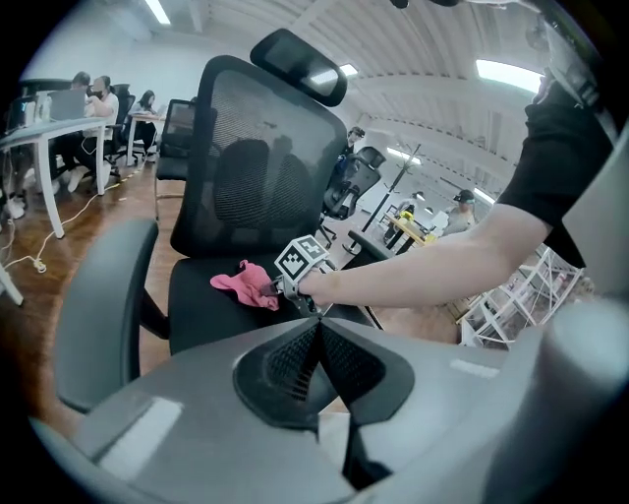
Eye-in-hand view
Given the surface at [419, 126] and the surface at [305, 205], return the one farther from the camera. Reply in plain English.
Probably the surface at [419, 126].

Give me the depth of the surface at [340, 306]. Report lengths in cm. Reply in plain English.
Approximately 44 cm.

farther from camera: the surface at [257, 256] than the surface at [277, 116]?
Yes.

